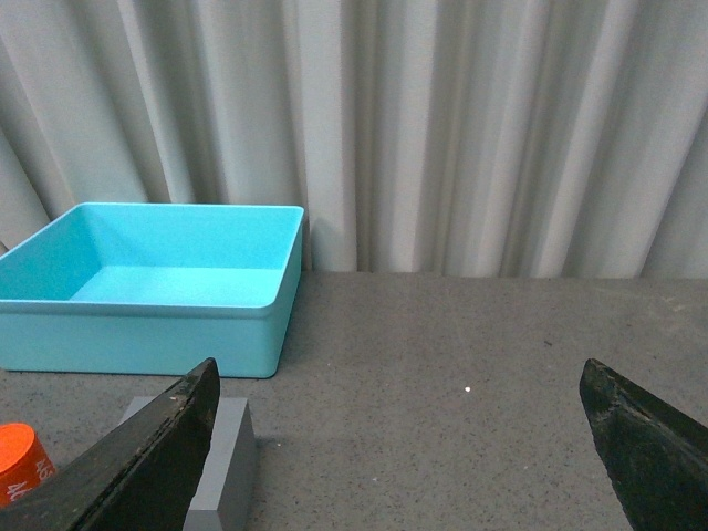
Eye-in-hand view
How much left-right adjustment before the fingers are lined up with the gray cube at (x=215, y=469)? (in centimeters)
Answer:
left: 10.0 cm
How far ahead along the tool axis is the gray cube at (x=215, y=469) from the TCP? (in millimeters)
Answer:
108 mm
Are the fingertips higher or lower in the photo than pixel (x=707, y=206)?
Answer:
lower
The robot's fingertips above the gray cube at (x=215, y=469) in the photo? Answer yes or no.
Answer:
yes
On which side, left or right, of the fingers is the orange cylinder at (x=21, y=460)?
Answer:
left
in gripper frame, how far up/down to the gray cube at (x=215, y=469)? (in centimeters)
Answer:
down: 18.8 cm
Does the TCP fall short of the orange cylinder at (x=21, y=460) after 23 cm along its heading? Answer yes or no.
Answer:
no
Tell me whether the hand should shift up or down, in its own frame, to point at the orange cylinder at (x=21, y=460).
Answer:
down
